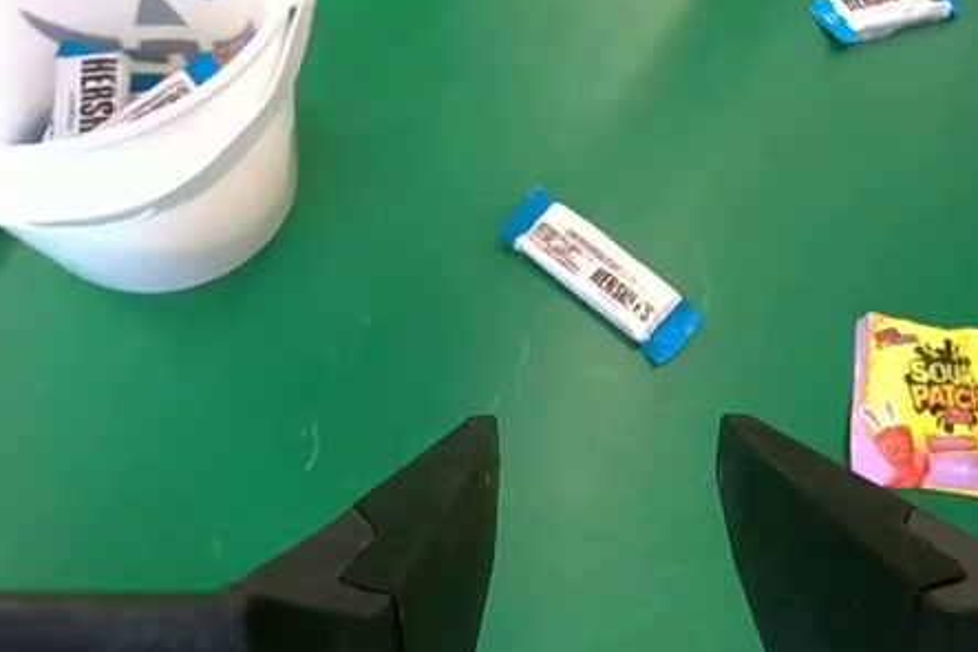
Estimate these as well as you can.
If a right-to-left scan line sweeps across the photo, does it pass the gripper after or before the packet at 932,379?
After
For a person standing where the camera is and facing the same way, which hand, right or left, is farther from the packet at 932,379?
Left
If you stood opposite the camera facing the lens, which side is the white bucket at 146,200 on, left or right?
Right
